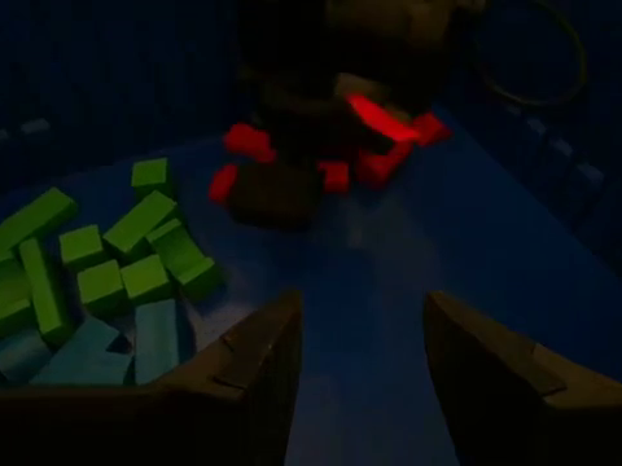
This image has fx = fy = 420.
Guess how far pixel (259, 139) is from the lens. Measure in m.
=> About 0.422 meters from the camera.
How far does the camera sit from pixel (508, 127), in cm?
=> It's about 39.6 centimeters away.
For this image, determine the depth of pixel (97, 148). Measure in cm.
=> About 40.8 centimeters from the camera.
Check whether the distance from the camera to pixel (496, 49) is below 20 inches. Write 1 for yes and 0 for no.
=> 1
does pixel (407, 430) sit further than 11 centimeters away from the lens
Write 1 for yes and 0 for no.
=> 1
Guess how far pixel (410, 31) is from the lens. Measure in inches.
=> Its depth is about 8.1 inches.
